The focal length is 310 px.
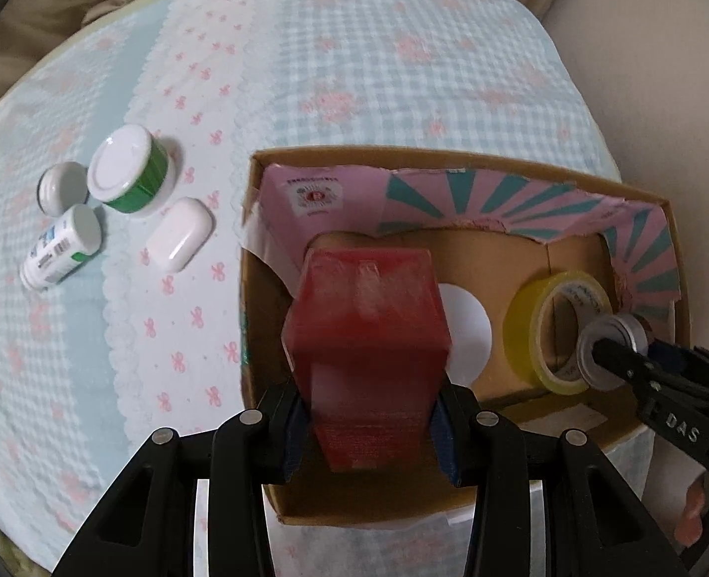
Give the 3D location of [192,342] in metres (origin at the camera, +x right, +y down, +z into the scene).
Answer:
(-0.123, 0.041, 0.207)

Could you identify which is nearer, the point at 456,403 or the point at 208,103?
the point at 456,403

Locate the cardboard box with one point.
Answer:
(669,258)

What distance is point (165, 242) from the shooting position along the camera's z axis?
0.205 m

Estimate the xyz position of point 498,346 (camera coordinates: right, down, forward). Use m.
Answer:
(0.111, 0.045, 0.216)

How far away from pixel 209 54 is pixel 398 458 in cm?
39.6

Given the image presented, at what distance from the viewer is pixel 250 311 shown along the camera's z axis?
12.2 centimetres

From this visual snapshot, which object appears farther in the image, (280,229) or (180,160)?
(180,160)

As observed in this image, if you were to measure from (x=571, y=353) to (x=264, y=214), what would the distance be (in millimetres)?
262

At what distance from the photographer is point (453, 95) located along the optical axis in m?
0.244

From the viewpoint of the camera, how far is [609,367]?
0.134 metres

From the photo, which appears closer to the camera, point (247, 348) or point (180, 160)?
point (247, 348)

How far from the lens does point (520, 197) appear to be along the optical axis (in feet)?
0.535

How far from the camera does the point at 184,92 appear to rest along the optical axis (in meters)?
0.229

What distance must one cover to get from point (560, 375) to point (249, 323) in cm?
22.8

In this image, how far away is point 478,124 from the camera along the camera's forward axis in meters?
0.241

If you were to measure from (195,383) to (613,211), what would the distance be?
1.132ft

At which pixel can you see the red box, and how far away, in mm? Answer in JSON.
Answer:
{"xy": [366, 337], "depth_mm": 80}

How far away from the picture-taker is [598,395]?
0.567ft
